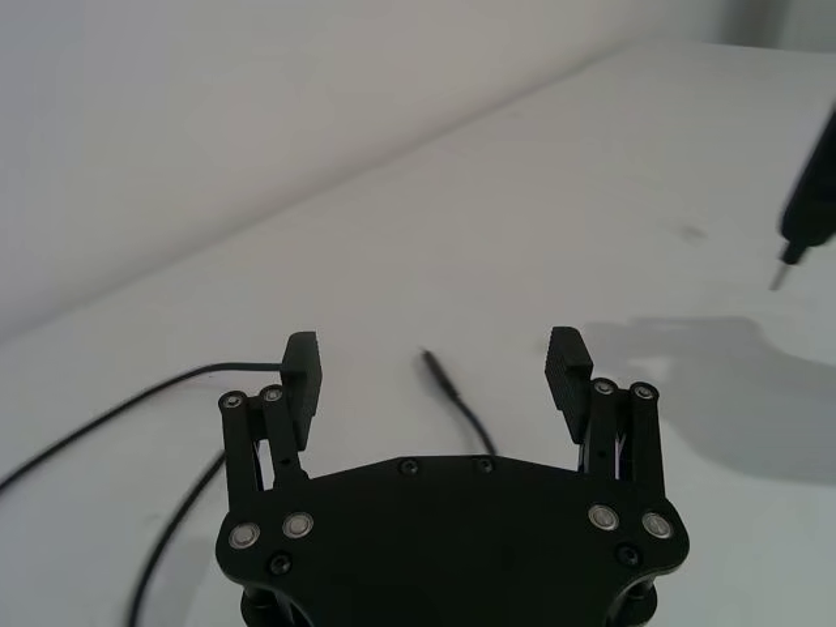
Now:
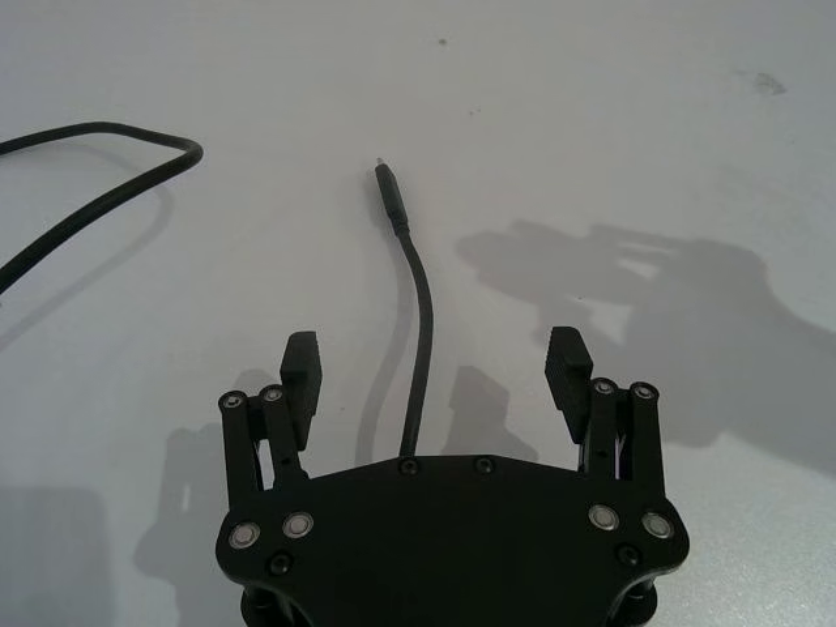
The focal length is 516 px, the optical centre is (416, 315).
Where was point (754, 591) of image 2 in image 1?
out of view
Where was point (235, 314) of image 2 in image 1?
hidden
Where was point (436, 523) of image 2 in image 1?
on the gripper
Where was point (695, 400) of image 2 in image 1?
[763, 495]
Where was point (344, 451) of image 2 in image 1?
hidden
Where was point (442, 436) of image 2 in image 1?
hidden
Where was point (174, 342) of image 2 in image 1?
hidden
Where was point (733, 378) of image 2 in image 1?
[789, 471]
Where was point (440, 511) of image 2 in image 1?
on the gripper
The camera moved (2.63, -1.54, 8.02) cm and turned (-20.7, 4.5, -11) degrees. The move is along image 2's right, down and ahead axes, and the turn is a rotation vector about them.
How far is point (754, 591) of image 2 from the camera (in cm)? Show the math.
Same point in image 1: out of view, so can't triangulate
Depth ≈ 19.0 cm
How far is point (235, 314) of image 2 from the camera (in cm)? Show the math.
Same point in image 1: hidden, so can't triangulate
Depth ≈ 23.0 cm
